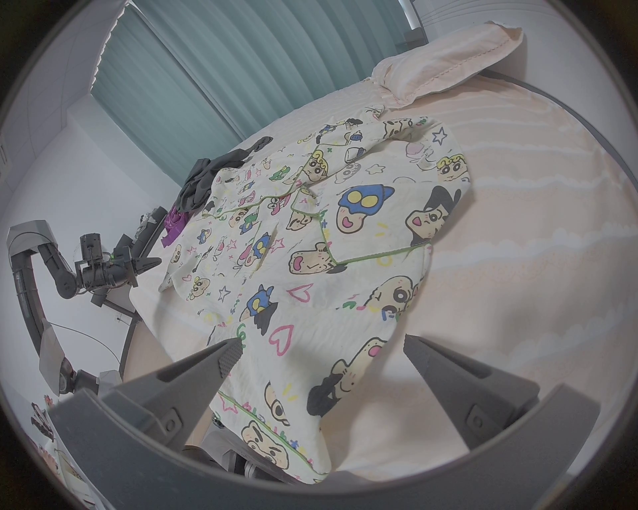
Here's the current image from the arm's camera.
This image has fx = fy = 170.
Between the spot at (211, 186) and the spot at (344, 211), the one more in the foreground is the spot at (344, 211).
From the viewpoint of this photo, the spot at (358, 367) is 3.6 inches away.
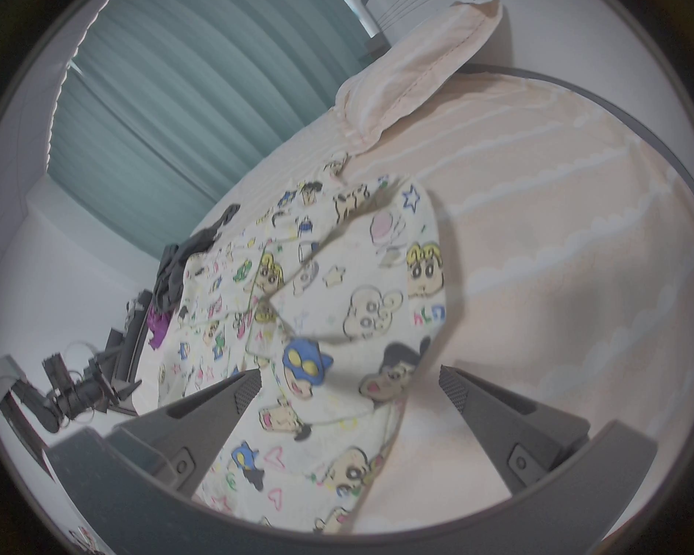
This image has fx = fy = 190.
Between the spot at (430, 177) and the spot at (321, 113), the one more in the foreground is the spot at (430, 177).
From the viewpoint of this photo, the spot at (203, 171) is 48.8 inches away.
